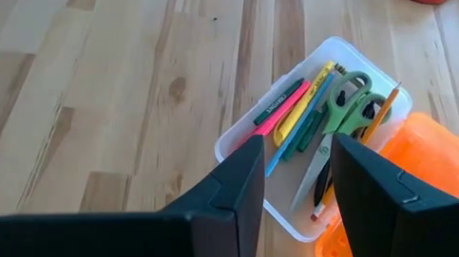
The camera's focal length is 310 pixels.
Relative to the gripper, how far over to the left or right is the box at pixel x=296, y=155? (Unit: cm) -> 2.2 centimetres to the right.
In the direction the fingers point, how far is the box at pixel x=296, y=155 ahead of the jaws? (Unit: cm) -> 20.1 centimetres.
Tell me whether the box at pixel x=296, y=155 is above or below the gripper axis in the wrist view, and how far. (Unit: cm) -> 12.8 centimetres down.
